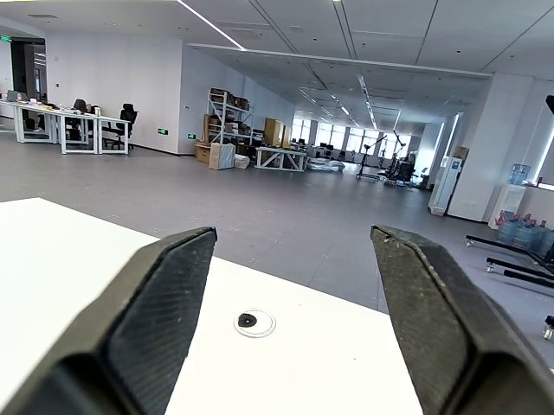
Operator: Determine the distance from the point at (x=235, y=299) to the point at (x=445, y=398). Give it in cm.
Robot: My estimate is 36.4 centimeters.
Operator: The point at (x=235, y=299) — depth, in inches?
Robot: Estimated at 15.8 inches.
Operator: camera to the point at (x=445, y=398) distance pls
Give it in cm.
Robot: Approximately 6.7 centimeters.
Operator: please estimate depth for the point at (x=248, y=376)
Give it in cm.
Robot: 28.5 centimeters or so.
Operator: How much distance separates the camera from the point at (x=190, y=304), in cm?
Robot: About 8.1 centimeters.
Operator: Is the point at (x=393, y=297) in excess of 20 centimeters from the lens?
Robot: no
